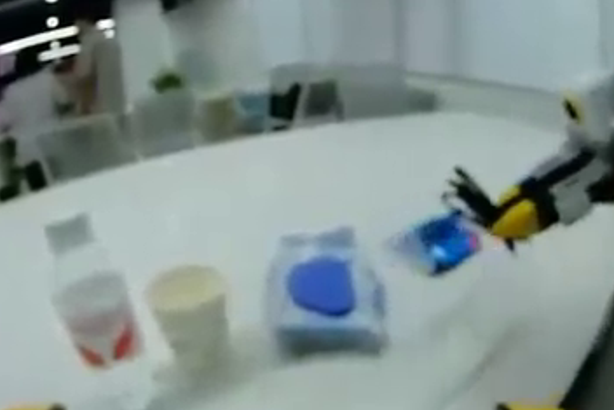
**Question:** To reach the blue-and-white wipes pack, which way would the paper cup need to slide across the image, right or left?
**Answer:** Right.

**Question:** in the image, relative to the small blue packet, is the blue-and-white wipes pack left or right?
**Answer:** Left.

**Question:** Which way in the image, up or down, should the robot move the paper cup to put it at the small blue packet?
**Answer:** Up.

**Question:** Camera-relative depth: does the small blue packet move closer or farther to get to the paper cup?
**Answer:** Closer.

